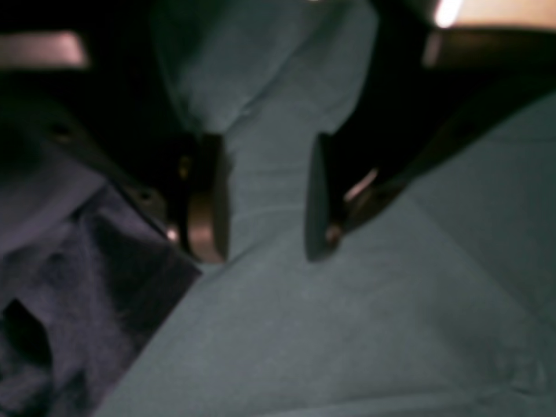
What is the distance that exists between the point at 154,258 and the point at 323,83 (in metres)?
0.151

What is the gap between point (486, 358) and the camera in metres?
0.212

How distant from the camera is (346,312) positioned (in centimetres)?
20.5

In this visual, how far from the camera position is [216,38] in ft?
0.598

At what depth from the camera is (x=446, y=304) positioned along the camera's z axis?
0.208m

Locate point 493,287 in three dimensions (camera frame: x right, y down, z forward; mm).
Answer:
(138, 51, 208)

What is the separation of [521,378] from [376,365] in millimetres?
98

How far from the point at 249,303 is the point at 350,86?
156mm

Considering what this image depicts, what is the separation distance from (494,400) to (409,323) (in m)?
0.078

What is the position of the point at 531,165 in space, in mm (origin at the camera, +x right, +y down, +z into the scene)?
(157, -26, 202)

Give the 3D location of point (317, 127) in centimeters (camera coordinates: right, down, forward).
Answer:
(2.5, -5.2, 19.1)

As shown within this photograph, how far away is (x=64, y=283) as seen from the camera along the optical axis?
0.178 metres

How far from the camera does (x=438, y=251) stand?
0.669ft

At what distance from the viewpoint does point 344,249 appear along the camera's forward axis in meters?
0.201

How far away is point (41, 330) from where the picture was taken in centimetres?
18.0

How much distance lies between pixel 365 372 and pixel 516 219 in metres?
0.137

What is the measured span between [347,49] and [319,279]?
0.482ft

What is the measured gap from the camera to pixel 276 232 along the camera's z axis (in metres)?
0.197
